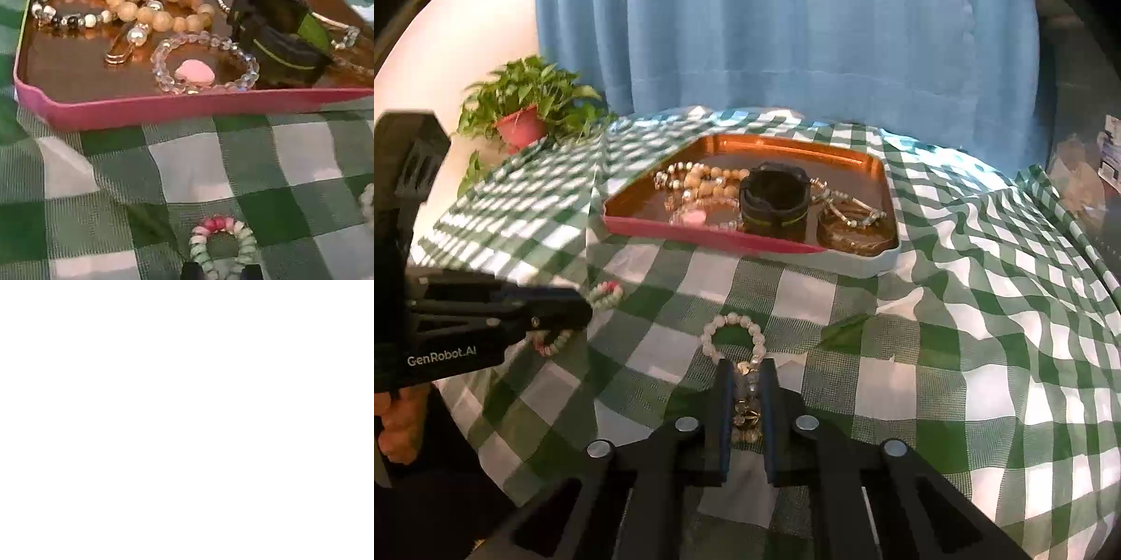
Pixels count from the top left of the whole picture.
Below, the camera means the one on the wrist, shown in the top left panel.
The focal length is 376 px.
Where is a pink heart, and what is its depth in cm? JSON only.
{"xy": [196, 71], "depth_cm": 19.6}
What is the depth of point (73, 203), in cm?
13.7
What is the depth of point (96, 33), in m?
0.21
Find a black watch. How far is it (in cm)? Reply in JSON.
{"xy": [279, 37], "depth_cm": 19.8}
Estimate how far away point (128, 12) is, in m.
0.20
